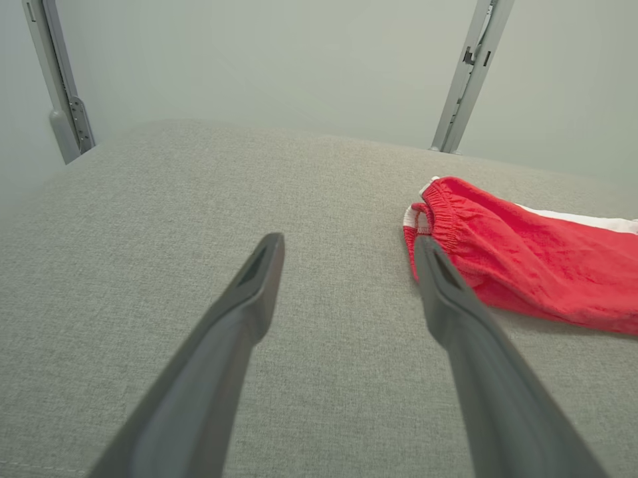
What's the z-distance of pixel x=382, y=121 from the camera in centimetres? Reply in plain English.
85.9 cm or so.
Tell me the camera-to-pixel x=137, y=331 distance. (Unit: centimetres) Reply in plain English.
It's 22.5 cm away.
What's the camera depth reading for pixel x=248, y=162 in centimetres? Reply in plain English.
Around 40.2 cm.
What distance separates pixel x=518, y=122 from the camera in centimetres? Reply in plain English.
It's roughly 82.6 cm from the lens.
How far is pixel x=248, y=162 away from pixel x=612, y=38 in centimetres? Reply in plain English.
Somewhere around 91.6 cm.
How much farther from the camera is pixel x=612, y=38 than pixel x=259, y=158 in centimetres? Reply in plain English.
26.7 cm farther.
